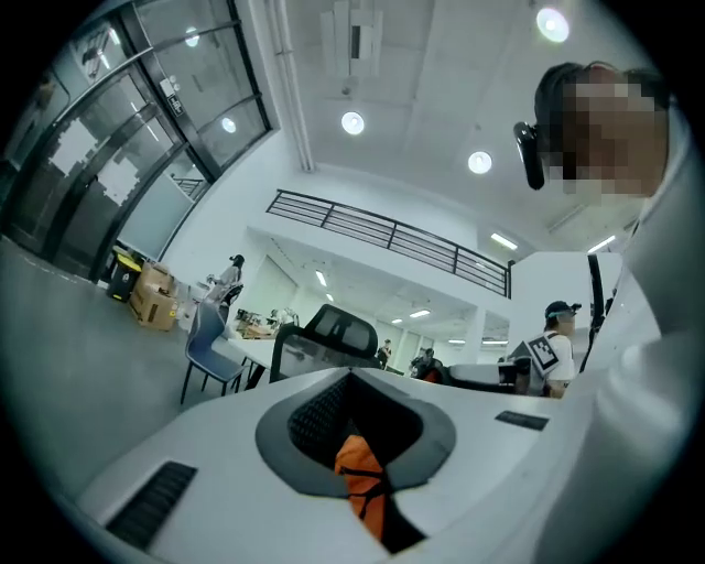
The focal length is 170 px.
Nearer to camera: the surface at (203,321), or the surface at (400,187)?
the surface at (203,321)
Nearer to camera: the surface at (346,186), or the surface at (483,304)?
the surface at (483,304)
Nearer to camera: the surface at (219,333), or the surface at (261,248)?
the surface at (219,333)
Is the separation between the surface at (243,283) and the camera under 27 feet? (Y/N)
Y
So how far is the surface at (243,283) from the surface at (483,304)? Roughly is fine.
roughly 18 feet
